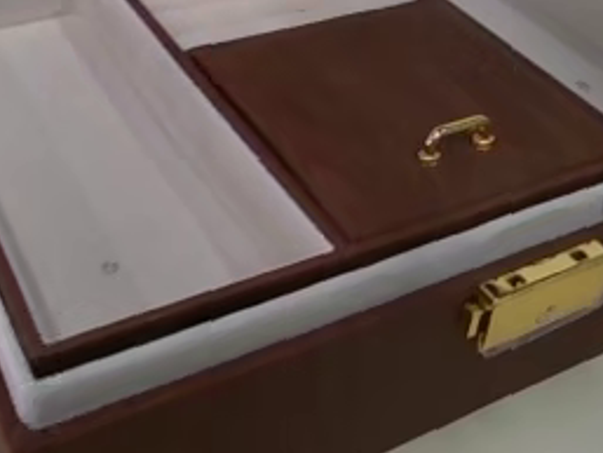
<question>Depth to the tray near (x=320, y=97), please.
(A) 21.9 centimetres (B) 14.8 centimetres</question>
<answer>(A)</answer>
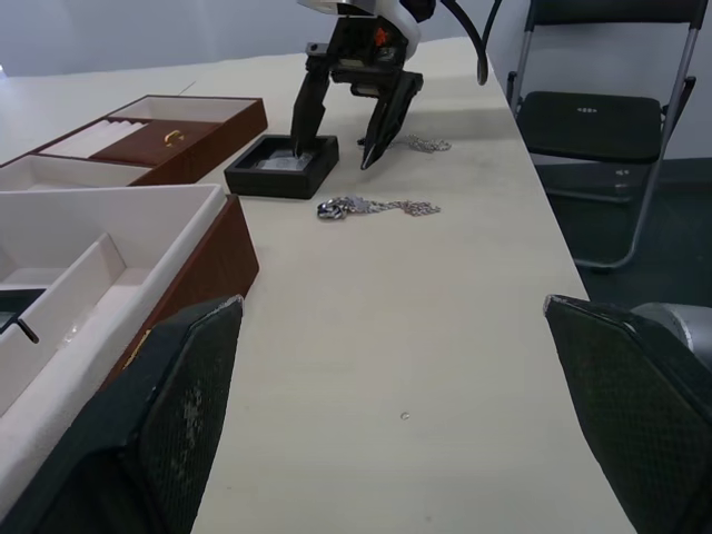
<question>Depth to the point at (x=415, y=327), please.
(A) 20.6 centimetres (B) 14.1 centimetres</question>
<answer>(A)</answer>
